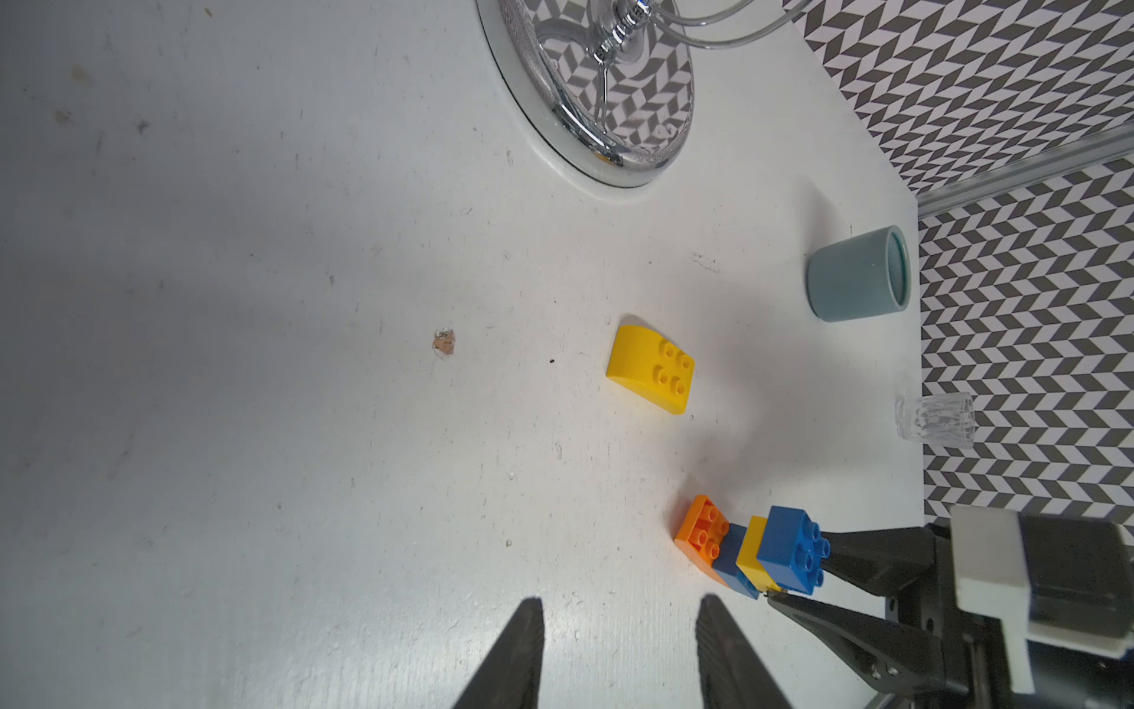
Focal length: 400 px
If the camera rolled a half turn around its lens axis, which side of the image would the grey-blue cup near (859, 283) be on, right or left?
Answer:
left
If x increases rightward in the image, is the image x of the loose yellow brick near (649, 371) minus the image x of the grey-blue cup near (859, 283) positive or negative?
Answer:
negative
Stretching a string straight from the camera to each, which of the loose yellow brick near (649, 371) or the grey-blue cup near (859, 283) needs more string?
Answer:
the grey-blue cup
